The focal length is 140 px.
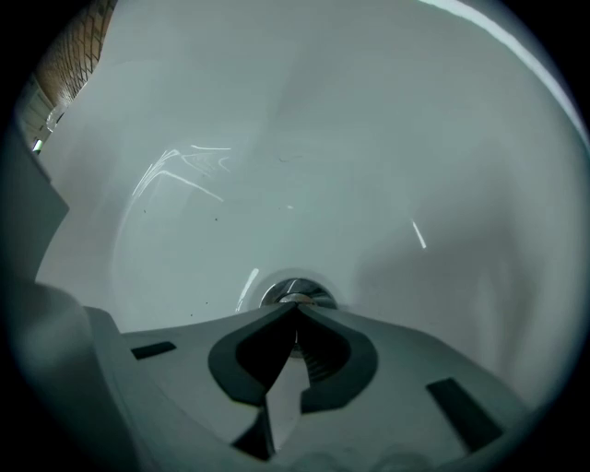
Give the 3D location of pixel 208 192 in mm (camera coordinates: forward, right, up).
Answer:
(146, -102, 49)

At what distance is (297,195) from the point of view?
12.6cm

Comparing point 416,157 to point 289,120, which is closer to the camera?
point 416,157

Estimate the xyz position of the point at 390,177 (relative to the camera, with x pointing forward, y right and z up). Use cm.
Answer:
(10.5, 8.5, 5.0)

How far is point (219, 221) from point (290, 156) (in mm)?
99

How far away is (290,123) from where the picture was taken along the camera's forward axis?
0.130 meters

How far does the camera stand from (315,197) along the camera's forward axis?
0.122 metres

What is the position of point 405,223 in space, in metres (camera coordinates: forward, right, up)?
(0.102, 0.095, 0.008)

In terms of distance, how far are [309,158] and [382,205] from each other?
0.079 m

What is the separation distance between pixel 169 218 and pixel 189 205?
0.134 feet

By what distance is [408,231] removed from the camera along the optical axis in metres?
0.100

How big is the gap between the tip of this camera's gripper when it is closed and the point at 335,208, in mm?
86

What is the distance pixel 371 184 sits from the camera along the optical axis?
109mm

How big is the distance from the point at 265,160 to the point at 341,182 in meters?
0.081

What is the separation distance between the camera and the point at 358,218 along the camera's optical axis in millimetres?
112

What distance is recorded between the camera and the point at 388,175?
0.347 ft

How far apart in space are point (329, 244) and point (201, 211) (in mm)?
144

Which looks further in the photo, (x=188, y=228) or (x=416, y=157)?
(x=188, y=228)

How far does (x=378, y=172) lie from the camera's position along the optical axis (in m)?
0.108

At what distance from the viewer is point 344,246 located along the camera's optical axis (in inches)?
4.32

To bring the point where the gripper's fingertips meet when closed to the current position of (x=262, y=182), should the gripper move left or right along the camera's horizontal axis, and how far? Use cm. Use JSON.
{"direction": "left", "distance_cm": 2.6}

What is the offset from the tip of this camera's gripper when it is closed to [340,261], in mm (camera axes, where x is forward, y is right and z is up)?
(1, 43, 30)
